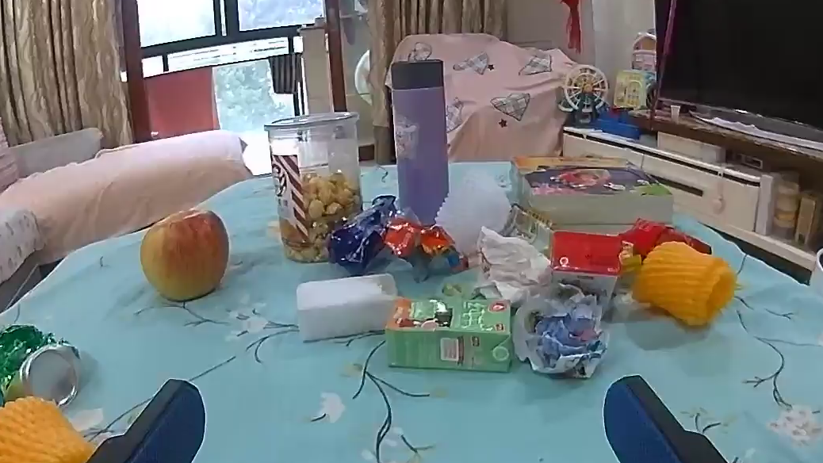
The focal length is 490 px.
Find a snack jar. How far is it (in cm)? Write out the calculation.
Location: (314, 186)
Endpoints: (310, 115), (326, 247)
Span in the image = √((326 - 310)² + (247 - 115)²) = 133 px
Real span ≈ 13.1 cm
Distance from the camera = focal length · real span / span in the image = 490 · 13.1 / 133 = 48.3 cm
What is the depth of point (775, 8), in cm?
122.2
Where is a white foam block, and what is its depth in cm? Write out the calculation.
Location: (346, 304)
Endpoints: (297, 312), (395, 302)
Span in the image = √((395 - 297)² + (312 - 302)²) = 99 px
Real span ≈ 7.5 cm
Distance from the camera = focal length · real span / span in the image = 490 · 7.5 / 99 = 37.1 cm
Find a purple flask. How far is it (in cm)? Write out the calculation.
Location: (420, 135)
Endpoints: (394, 143), (447, 141)
Span in the image = √((447 - 394)² + (143 - 141)²) = 53 px
Real span ≈ 6.0 cm
Distance from the camera = focal length · real span / span in the image = 490 · 6.0 / 53 = 55.5 cm
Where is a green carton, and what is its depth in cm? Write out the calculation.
Location: (449, 334)
Endpoints: (385, 331), (511, 336)
Span in the image = √((511 - 385)² + (336 - 331)²) = 126 px
Real span ≈ 8.3 cm
Distance from the camera = focal length · real span / span in the image = 490 · 8.3 / 126 = 32.3 cm
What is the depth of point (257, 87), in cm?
372.5
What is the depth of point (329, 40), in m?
2.81
